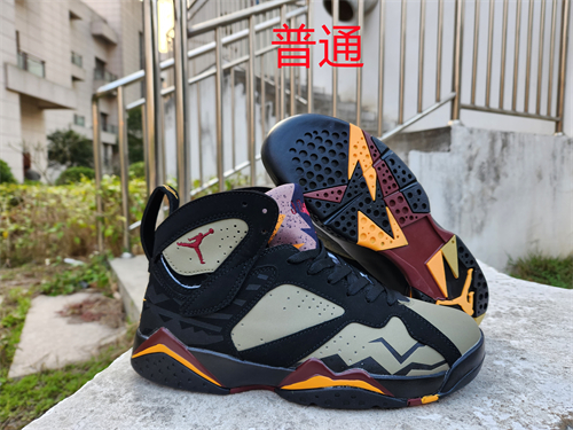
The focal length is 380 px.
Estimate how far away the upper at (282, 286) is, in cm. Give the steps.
Edges: (138, 326), (464, 332)
Actual span across the view ≈ 27.5 cm
Span in the image = √((464 − 138)² + (332 − 326)²) = 326 px
Distance = focal length × actual span ÷ span in the image = 380 × 27.5 ÷ 326 = 32.1 cm
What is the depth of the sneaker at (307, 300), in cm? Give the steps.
Edges: (144, 295), (484, 337)
Actual span across the view ≈ 28.8 cm
Span in the image = √((484 − 144)² + (337 − 295)²) = 343 px
Distance = focal length × actual span ÷ span in the image = 380 × 28.8 ÷ 343 = 31.9 cm
